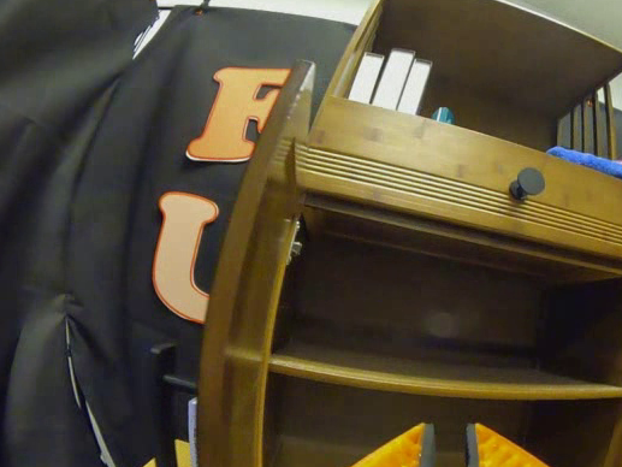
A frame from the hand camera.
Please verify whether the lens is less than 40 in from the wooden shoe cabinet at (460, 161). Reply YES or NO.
YES
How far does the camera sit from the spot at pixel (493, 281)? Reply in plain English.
The distance between the lens and the spot at pixel (493, 281) is 764 mm.
